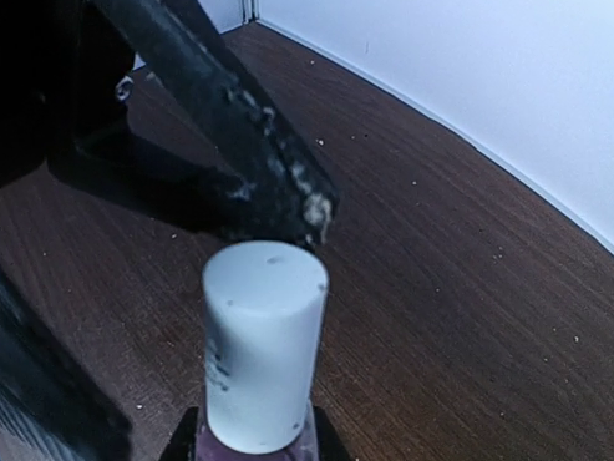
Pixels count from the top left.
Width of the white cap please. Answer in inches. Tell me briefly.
Close to 0.6 inches.
